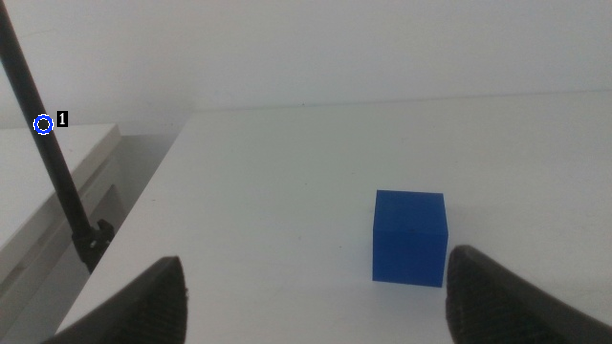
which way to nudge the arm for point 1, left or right left
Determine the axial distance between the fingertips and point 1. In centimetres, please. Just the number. 29.8
